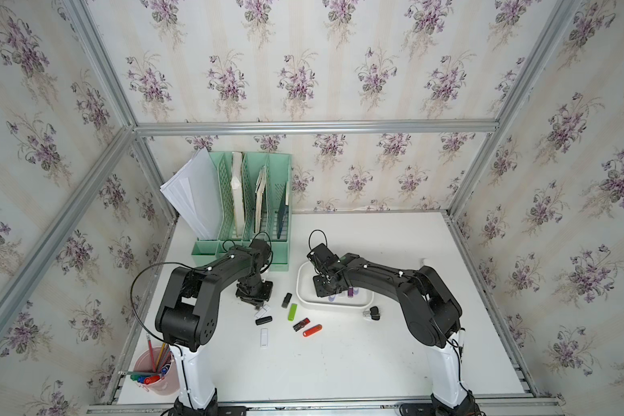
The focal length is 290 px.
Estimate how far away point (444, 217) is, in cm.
124.1
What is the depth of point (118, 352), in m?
0.907
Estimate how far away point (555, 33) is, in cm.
75.9
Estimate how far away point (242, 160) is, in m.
1.017
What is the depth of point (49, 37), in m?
0.641
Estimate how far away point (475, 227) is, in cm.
115.4
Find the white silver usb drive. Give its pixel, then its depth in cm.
(246, 327), 91.3 cm
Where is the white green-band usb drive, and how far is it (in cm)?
(290, 349), 87.1 cm
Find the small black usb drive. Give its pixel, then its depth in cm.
(286, 300), 97.0 cm
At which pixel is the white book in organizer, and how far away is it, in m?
(237, 174), 0.965 m
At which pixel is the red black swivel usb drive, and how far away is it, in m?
(296, 327), 0.907 m
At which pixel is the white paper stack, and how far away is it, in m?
(195, 190), 0.966 m
